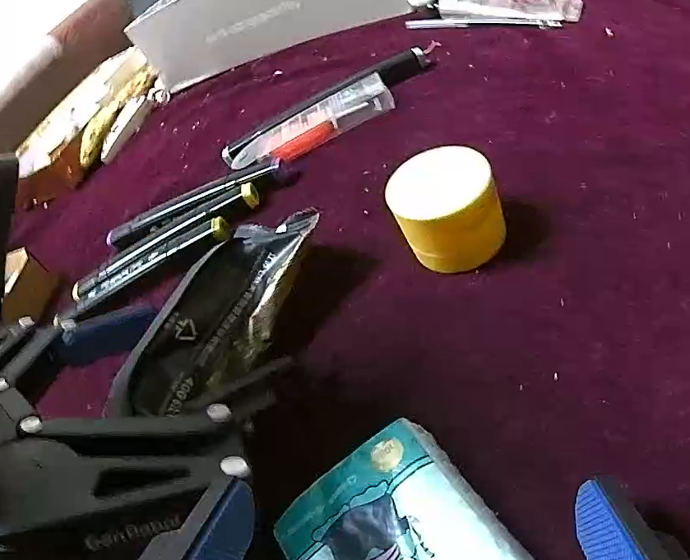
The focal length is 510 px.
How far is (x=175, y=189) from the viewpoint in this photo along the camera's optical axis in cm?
36.6

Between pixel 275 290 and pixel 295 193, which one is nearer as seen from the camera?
pixel 275 290

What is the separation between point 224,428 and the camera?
0.477 feet

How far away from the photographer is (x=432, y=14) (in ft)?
1.220

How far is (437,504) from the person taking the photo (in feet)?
0.414

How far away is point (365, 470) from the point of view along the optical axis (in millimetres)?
143

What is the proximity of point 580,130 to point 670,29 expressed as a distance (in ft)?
0.436

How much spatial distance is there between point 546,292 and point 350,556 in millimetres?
115

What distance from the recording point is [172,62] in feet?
1.605

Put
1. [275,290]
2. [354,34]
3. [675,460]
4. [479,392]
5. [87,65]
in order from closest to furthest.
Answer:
[675,460] < [479,392] < [275,290] < [354,34] < [87,65]

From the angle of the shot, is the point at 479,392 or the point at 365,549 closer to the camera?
the point at 365,549

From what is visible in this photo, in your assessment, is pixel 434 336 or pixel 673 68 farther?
pixel 673 68

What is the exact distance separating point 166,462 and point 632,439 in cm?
13.7

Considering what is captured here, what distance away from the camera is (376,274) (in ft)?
0.718

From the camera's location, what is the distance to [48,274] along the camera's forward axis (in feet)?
1.212

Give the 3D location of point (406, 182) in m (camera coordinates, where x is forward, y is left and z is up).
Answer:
(0.197, -0.024, 0.039)

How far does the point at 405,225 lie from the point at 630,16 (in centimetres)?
24.9

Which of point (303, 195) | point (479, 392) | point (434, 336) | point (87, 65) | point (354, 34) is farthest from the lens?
point (87, 65)

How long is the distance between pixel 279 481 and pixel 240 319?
6.4 cm

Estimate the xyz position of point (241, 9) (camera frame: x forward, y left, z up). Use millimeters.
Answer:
(422, 103, 255)

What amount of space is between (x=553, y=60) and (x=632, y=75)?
52mm

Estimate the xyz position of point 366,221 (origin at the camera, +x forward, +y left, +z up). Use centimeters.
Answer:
(24.4, -1.0, 2.8)

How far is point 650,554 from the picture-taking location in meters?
0.068
